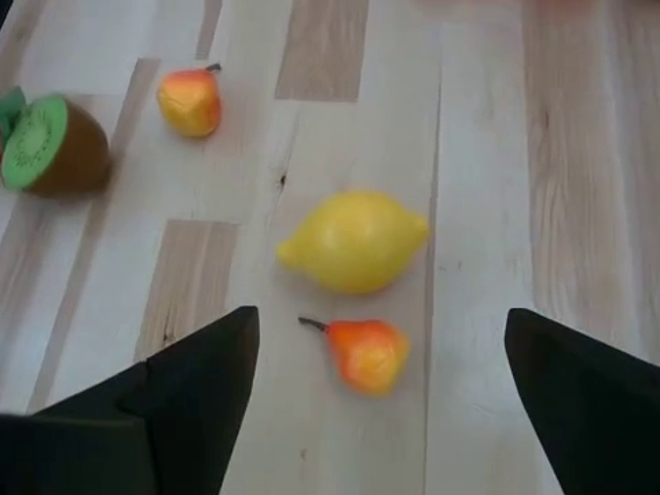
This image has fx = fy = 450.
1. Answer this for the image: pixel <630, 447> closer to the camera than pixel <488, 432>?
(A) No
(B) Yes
B
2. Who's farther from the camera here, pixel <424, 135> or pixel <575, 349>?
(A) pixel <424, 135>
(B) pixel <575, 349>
A
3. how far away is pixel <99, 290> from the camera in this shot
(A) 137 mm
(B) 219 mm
B
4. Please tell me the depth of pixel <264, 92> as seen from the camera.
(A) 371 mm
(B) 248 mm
B
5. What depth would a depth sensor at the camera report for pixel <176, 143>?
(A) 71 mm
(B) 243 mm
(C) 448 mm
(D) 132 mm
B
